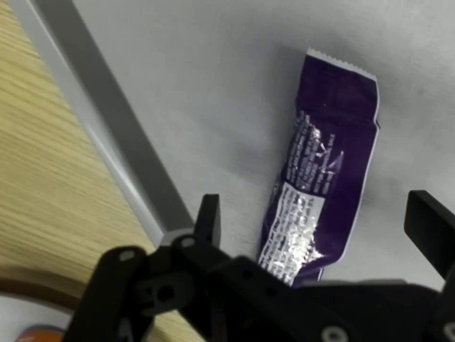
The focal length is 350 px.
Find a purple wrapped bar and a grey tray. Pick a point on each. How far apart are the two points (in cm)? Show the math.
Purple wrapped bar: at (345, 151), depth ≈ 15.4 cm
Grey tray: at (453, 109), depth ≈ 16.5 cm
Gap across the image ≈ 5.9 cm
Depth gap = 16.5 - 15.4 = 1.1 cm
Total distance = √(gap across the image² + depth gap²) = √(5.9² + 1.1²) = 6.0 cm
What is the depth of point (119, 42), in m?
0.168
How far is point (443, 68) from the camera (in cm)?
16.0
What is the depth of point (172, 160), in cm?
18.7
